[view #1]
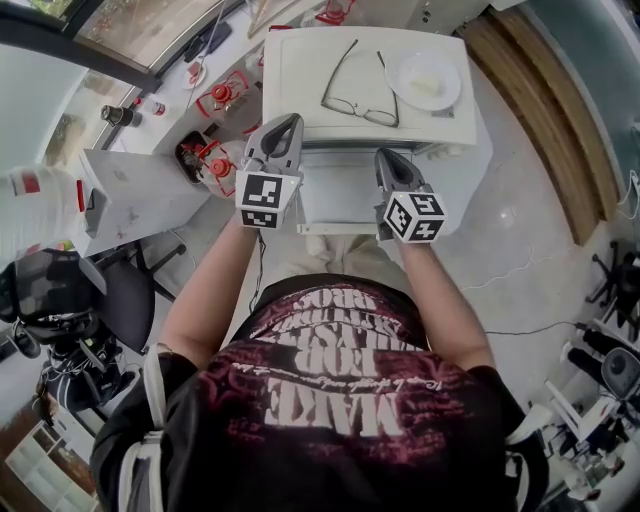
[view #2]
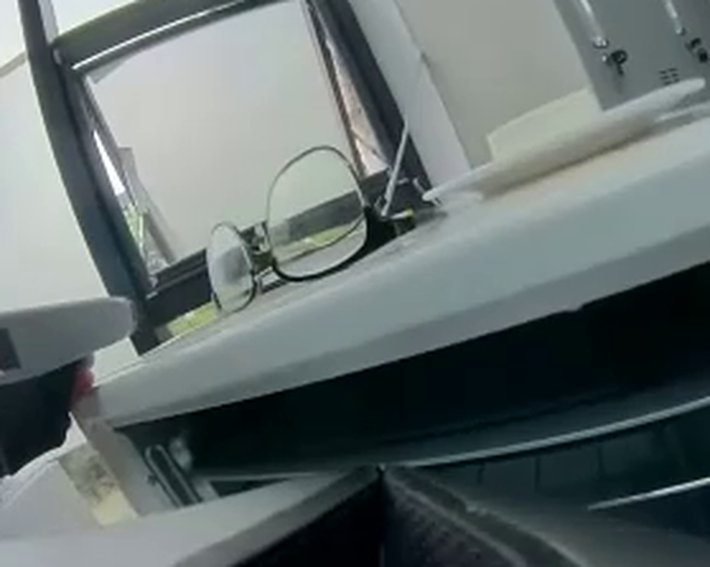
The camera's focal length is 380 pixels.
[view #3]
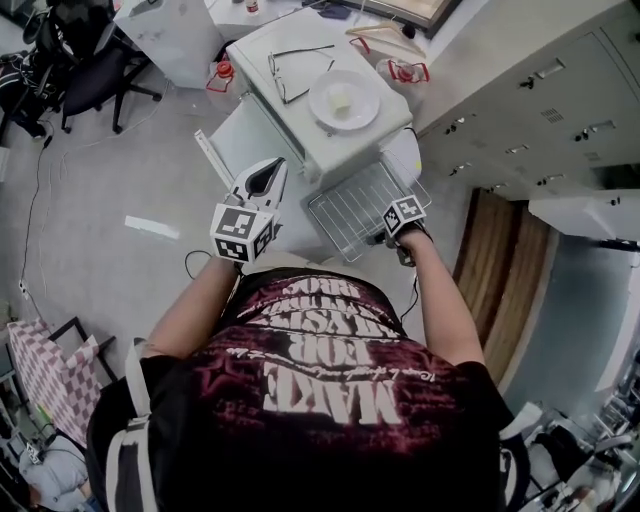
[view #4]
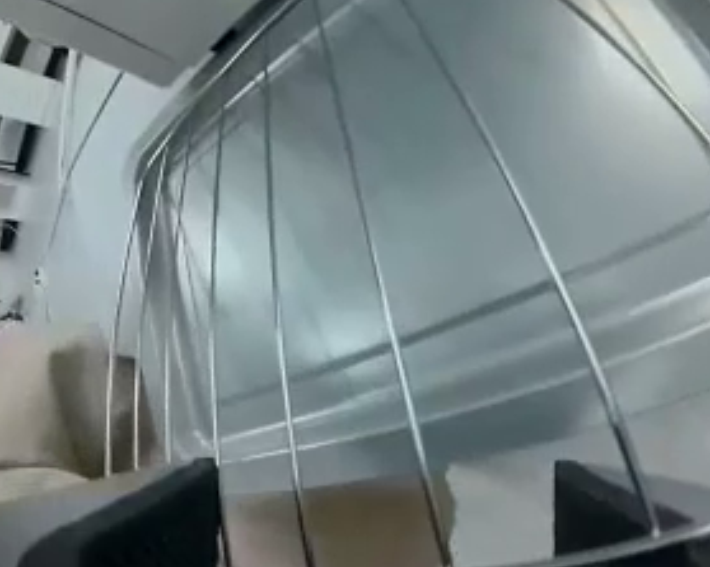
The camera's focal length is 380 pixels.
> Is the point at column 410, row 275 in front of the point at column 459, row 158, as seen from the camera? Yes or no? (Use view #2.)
Yes.
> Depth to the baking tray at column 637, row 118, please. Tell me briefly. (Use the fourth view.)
95mm or so.
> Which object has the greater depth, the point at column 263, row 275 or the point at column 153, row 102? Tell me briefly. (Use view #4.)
Probably the point at column 153, row 102.
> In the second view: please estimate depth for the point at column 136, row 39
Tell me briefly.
The depth is 982mm.
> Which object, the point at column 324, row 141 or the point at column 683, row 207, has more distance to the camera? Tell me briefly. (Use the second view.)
The point at column 324, row 141 is farther.
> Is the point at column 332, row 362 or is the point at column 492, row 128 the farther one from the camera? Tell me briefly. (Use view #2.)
I think the point at column 492, row 128.
